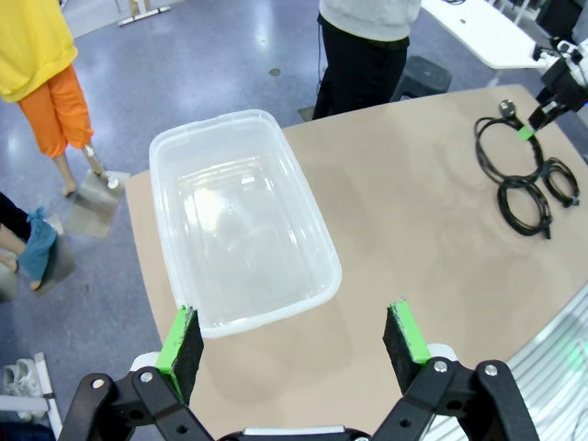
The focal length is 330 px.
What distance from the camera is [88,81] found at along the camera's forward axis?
198.2 cm

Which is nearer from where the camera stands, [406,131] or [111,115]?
[406,131]

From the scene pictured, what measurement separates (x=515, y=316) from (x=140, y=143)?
189.5 cm

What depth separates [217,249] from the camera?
20.86 inches

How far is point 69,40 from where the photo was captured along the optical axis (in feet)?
2.930

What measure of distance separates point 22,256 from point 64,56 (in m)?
0.919

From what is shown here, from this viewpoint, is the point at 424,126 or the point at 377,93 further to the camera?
the point at 377,93

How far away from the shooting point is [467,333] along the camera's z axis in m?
0.497

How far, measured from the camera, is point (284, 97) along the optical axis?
6.374ft

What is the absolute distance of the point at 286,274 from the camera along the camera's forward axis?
522mm

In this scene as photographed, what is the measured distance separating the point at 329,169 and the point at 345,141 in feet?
0.281

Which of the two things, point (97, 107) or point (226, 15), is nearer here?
point (97, 107)

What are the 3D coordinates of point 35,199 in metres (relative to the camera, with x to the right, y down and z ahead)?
(-1.500, -0.158, 1.527)

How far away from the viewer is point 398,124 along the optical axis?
0.698 metres

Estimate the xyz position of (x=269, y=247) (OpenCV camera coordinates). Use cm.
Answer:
(-3.8, 3.4, 54.0)

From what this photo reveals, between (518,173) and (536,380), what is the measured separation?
50.9 cm

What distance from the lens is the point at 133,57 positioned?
2103mm

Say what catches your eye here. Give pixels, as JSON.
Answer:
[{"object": "clear plastic bin", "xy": [216, 124]}]
